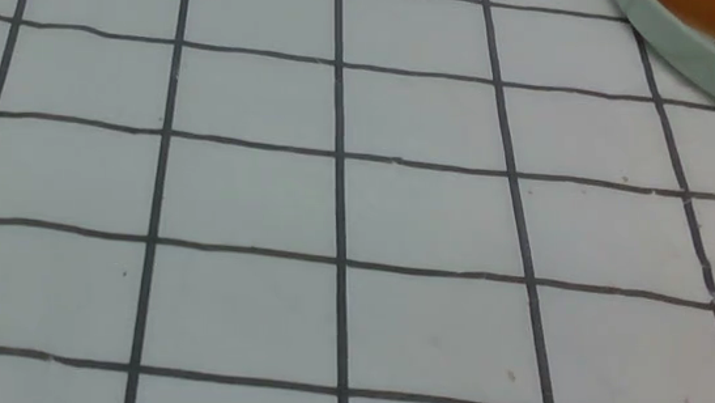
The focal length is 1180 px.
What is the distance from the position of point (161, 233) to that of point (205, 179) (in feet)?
0.075

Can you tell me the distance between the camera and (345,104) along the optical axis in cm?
33.7

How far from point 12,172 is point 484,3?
16.6 cm

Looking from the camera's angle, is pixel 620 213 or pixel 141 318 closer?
pixel 141 318

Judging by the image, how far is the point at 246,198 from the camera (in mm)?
303

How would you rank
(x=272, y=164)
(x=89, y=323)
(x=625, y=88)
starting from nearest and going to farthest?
(x=89, y=323)
(x=272, y=164)
(x=625, y=88)

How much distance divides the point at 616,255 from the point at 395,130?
0.067 metres

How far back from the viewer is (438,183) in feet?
1.052

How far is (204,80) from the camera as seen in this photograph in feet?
1.090

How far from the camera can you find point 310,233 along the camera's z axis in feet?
0.982

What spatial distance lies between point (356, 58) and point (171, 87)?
57 mm

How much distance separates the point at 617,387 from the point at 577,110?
3.90 inches

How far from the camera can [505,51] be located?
1.205 feet

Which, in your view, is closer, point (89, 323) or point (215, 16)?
point (89, 323)

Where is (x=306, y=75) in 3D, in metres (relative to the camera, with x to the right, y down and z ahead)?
(-0.015, -0.036, 0.343)

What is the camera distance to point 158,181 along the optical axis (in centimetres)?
30.1

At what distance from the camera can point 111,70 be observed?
327 mm

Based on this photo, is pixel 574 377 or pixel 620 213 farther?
pixel 620 213

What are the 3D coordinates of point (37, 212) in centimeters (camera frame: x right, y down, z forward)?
(-7.9, 0.3, 28.5)

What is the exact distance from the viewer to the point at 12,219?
0.282 m

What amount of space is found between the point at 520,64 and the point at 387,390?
0.438 ft

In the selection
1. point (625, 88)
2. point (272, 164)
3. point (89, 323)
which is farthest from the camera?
point (625, 88)

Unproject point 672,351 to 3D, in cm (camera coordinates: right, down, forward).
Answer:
(7.5, 3.6, 29.6)
